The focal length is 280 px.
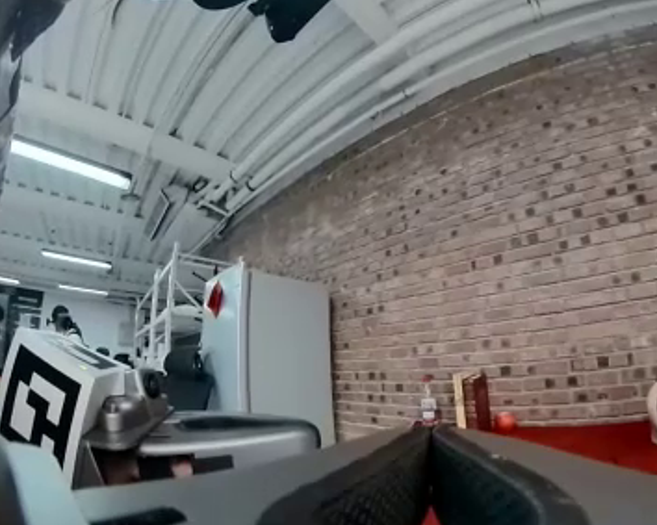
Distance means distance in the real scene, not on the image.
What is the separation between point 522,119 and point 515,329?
97.9 cm

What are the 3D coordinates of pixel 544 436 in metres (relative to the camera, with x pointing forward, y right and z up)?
(0.613, 0.656, -0.573)

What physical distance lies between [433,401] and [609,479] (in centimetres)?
115.8

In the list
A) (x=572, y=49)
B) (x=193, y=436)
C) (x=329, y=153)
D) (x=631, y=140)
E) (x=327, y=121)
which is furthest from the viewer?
(x=329, y=153)

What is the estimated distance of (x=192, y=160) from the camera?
2.49m

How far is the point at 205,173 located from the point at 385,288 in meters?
2.08

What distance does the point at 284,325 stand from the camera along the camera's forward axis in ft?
4.62

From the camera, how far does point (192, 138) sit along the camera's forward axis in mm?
2419

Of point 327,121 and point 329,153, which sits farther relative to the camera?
point 329,153

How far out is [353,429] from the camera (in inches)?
55.22

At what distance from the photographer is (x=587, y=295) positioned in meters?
0.70

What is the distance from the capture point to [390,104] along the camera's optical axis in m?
1.52

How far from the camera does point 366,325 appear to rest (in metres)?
1.47

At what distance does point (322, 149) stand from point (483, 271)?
1529 mm

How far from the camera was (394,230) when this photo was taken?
146.0 cm

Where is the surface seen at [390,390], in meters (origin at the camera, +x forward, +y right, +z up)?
(1.271, 0.276, -0.627)

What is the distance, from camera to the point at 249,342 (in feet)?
4.17

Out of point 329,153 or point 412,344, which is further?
point 329,153

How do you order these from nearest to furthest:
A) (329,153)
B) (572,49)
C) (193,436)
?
1. (193,436)
2. (572,49)
3. (329,153)

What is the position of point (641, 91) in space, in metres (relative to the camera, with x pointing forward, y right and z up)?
(0.611, 1.205, 0.806)

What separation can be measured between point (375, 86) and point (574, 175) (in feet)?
3.71

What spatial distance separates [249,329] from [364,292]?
0.61m
